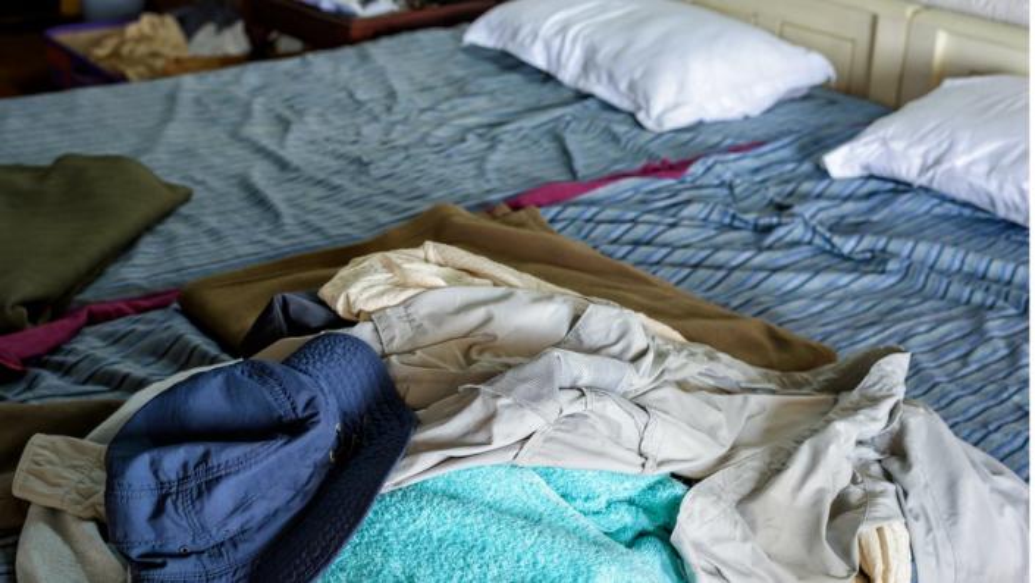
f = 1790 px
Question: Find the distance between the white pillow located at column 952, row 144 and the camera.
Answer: about 2.837 meters

